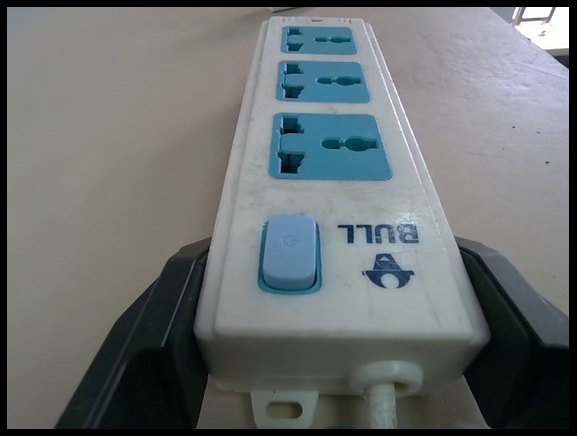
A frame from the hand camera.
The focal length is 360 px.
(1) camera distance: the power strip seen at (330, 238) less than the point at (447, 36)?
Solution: yes
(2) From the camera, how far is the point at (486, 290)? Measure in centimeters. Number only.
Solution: 6.9
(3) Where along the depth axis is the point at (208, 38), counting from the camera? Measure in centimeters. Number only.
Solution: 26.1
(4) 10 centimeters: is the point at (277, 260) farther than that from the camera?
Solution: no
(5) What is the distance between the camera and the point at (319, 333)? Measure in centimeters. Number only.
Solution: 6.5
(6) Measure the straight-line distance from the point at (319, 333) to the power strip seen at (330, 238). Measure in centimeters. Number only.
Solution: 2.2
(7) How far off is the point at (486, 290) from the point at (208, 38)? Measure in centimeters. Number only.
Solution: 26.1
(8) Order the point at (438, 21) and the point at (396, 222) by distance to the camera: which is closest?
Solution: point at (396, 222)
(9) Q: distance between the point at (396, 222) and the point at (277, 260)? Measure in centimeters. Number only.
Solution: 3.0
